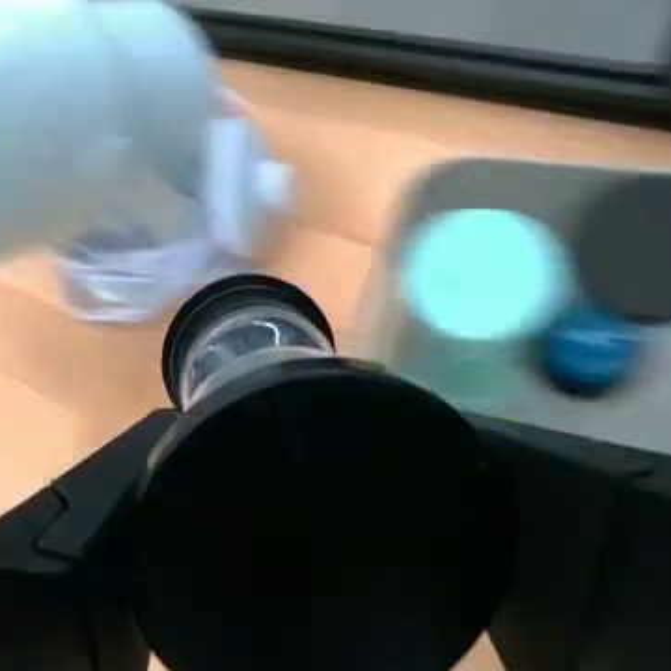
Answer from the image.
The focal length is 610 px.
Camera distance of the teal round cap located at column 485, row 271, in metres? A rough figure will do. 0.18 metres
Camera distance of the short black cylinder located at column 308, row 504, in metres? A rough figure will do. 0.07 metres
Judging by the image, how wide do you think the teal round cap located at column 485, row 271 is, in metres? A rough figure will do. 0.05 metres
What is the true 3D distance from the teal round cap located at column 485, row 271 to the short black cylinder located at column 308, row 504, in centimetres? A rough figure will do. 13 centimetres
